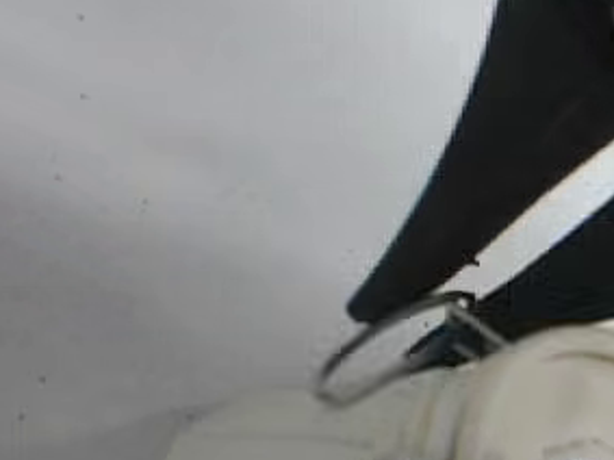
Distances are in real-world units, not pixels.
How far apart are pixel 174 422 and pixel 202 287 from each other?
3.2 centimetres

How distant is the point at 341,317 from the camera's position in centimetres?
25.7

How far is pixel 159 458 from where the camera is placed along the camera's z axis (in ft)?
0.787

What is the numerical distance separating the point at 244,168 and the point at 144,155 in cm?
2.3

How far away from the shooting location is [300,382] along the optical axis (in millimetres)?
251

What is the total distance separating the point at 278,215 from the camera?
0.852 feet

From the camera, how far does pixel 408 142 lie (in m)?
0.272

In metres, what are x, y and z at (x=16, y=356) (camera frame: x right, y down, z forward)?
(-0.063, 0.028, 0.239)

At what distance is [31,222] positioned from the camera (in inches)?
9.70

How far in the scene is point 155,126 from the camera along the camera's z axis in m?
0.258

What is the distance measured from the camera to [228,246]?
10.04 inches

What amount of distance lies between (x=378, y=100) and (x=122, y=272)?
78 millimetres

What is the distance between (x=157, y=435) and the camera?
24.1 cm

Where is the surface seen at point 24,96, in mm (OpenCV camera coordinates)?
(-63, -30, 253)

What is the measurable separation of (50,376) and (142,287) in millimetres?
28

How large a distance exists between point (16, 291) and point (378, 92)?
10.0 centimetres

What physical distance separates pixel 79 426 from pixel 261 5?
111 millimetres

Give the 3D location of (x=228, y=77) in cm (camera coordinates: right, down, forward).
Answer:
(-1.9, -3.7, 26.5)
